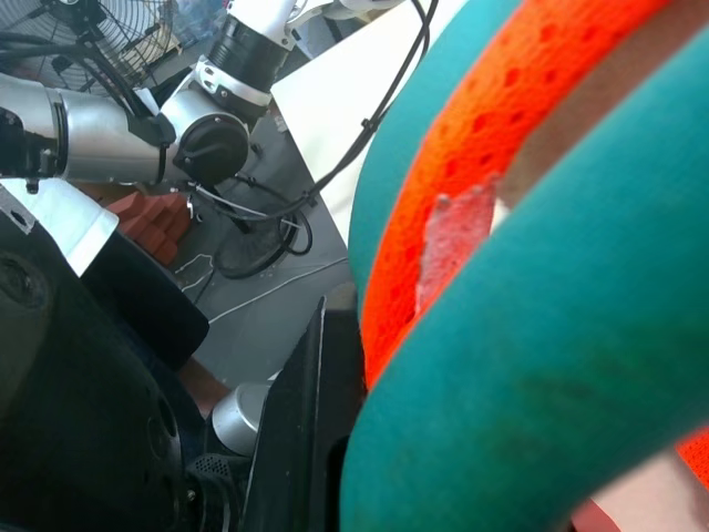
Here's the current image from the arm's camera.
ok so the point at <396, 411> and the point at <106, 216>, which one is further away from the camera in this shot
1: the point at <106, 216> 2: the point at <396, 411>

1

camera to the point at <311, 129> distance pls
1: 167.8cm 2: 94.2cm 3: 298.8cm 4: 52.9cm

4

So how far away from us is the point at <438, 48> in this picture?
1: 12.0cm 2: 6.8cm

2

